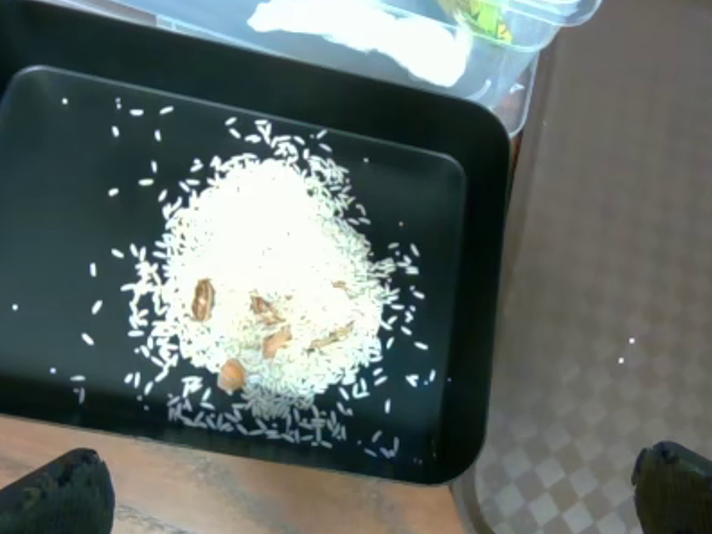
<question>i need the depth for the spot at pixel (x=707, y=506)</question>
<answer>About 7.3 centimetres</answer>
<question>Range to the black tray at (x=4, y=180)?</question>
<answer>About 29.3 centimetres</answer>
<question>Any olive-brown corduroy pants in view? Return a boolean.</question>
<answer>False</answer>
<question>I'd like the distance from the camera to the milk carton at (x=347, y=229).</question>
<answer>Not in the image</answer>
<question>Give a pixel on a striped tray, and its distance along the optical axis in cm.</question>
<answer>No striped tray in view</answer>
